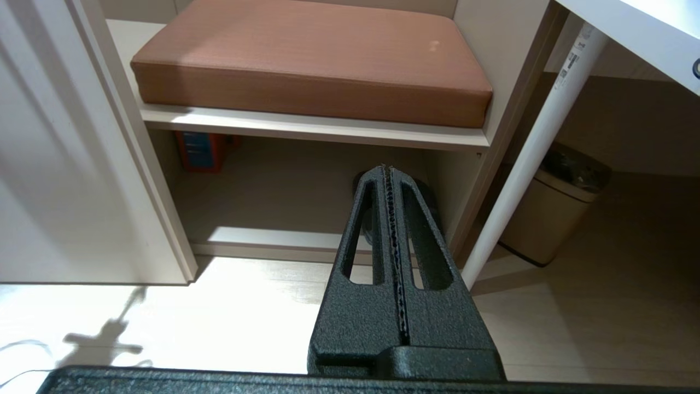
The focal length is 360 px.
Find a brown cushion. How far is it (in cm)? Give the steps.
Location: (304, 58)
Opposite edges: (145, 45), (481, 71)
Span in the image = √((481 − 145)² + (71 − 45)²) = 337 px
Actual span ≈ 65.5 cm
Distance = focal length × actual span ÷ span in the image = 360 × 65.5 ÷ 337 = 70.0 cm
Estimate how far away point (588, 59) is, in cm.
47.9
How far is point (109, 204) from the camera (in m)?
0.681
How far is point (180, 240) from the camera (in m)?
0.797
